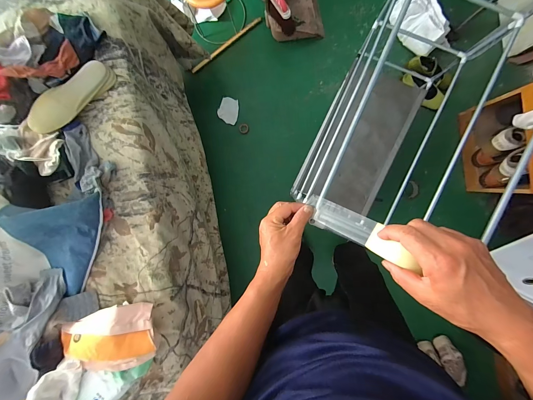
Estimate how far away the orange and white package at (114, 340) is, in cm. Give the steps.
Endpoints: (60, 336), (153, 336)
Real size ≈ 23.6 cm
Size in the image = 153 - 60 = 93 px
Focal length ≈ 240 px
Depth = focal length · real size / size in the image = 240 · 23.6 / 93 = 60.9 cm
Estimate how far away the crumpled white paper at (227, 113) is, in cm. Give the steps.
Endpoints: (228, 96), (228, 124)
Real size ≈ 14.4 cm
Size in the image = 124 - 96 = 28 px
Depth = focal length · real size / size in the image = 240 · 14.4 / 28 = 123.4 cm
